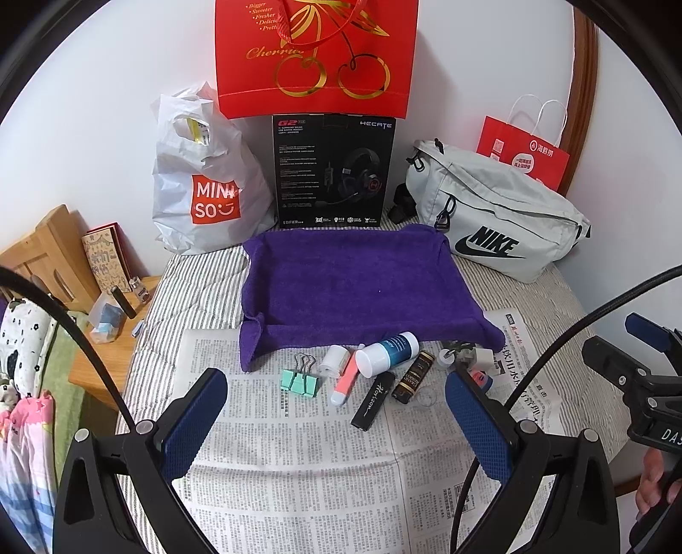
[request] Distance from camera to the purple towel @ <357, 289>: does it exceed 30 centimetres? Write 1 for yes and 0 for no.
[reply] 1
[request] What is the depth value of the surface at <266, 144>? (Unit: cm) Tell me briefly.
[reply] The surface at <266, 144> sits 43.2 centimetres from the camera.
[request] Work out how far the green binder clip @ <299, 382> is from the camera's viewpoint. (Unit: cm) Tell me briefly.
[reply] From the viewpoint of this photo, the green binder clip @ <299, 382> is 29.0 centimetres away.
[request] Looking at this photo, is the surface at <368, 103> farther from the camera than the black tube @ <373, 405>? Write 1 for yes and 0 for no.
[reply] 1
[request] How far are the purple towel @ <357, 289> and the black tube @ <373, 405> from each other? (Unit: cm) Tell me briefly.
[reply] The distance from the purple towel @ <357, 289> to the black tube @ <373, 405> is 18.5 centimetres.
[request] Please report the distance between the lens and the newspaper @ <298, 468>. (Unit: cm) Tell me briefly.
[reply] The camera is separated from the newspaper @ <298, 468> by 23.2 centimetres.
